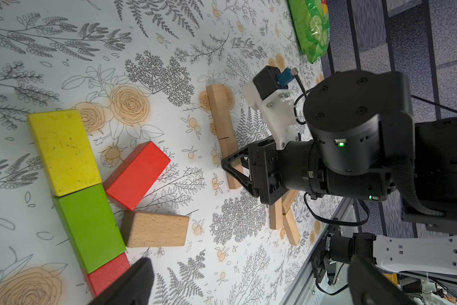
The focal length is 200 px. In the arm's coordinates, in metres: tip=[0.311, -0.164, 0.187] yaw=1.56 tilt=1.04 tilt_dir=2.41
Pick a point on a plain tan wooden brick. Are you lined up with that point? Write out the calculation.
Plain tan wooden brick: pixel (148, 229)
Going straight down, the gripper lands at: (135, 236)
Offset right in the picture ~ 0.011 m
Offset up in the picture ~ 0.005 m
Picture right, in the arm's axes = (cos(yaw), sin(yaw)) = (cos(1.56), sin(1.56)) = (0.011, 1.000)
Picture up, in the arm's axes = (-sin(yaw), cos(yaw)) = (-1.000, 0.011)
Move = offset right * picture right + offset up * picture up = 0.011 * (0.011, 1.000) + 0.005 * (-1.000, 0.011) = (-0.005, 0.011) m
Goal = tip + move = (0.311, -0.164) + (-0.005, 0.011) = (0.306, -0.153) m
Length of the move = sqrt((-0.005)**2 + 0.011**2) = 0.012 m
Lined up (within 0.02 m)? 0.012 < 0.02, so yes
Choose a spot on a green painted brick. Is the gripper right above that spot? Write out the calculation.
Green painted brick: pixel (84, 211)
Going straight down, the gripper lands at: (135, 236)
Offset right in the picture ~ -0.040 m
Offset up in the picture ~ 0.023 m
Picture right, in the arm's axes = (cos(yaw), sin(yaw)) = (cos(1.56), sin(1.56)) = (0.011, 1.000)
Picture up, in the arm's axes = (-sin(yaw), cos(yaw)) = (-1.000, 0.011)
Move = offset right * picture right + offset up * picture up = -0.040 * (0.011, 1.000) + 0.023 * (-1.000, 0.011) = (-0.023, -0.040) m
Goal = tip + move = (0.311, -0.164) + (-0.023, -0.040) = (0.288, -0.204) m
Length of the move = sqrt((-0.023)**2 + (-0.040)**2) = 0.046 m
Lined up (within 0.02 m)? 0.046 >= 0.02, so no
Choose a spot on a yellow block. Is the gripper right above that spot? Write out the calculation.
Yellow block: pixel (56, 127)
Going straight down, the gripper lands at: (135, 236)
Offset right in the picture ~ -0.067 m
Offset up in the picture ~ 0.079 m
Picture right, in the arm's axes = (cos(yaw), sin(yaw)) = (cos(1.56), sin(1.56)) = (0.011, 1.000)
Picture up, in the arm's axes = (-sin(yaw), cos(yaw)) = (-1.000, 0.011)
Move = offset right * picture right + offset up * picture up = -0.067 * (0.011, 1.000) + 0.079 * (-1.000, 0.011) = (-0.080, -0.066) m
Goal = tip + move = (0.311, -0.164) + (-0.080, -0.066) = (0.231, -0.230) m
Length of the move = sqrt((-0.080)**2 + (-0.066)**2) = 0.104 m
Lined up (within 0.02 m)? 0.104 >= 0.02, so no
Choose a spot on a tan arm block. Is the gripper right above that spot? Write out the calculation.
Tan arm block: pixel (291, 228)
Going straight down, the gripper lands at: (135, 236)
Offset right in the picture ~ 0.309 m
Offset up in the picture ~ -0.019 m, ignoring height (the point only appears above the landing spot because of the viewpoint)
Picture right, in the arm's axes = (cos(yaw), sin(yaw)) = (cos(1.56), sin(1.56)) = (0.011, 1.000)
Picture up, in the arm's axes = (-sin(yaw), cos(yaw)) = (-1.000, 0.011)
Move = offset right * picture right + offset up * picture up = 0.309 * (0.011, 1.000) + (-0.019) * (-1.000, 0.011) = (0.022, 0.309) m
Goal = tip + move = (0.311, -0.164) + (0.022, 0.309) = (0.333, 0.145) m
Length of the move = sqrt(0.022**2 + 0.309**2) = 0.310 m
Lined up (within 0.02 m)? 0.310 >= 0.02, so no
